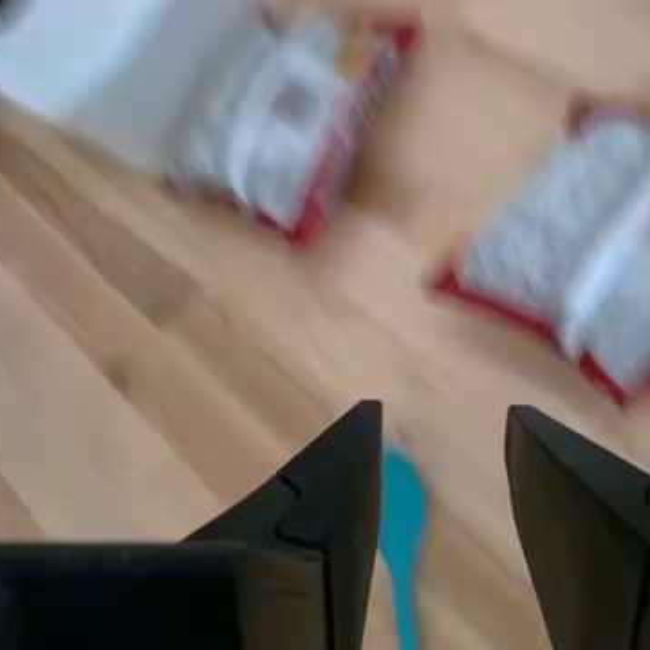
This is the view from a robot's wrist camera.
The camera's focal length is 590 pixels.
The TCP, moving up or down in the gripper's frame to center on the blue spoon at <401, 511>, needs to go 130 millimeters down.
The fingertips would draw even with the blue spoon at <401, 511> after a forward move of 143 millimeters.
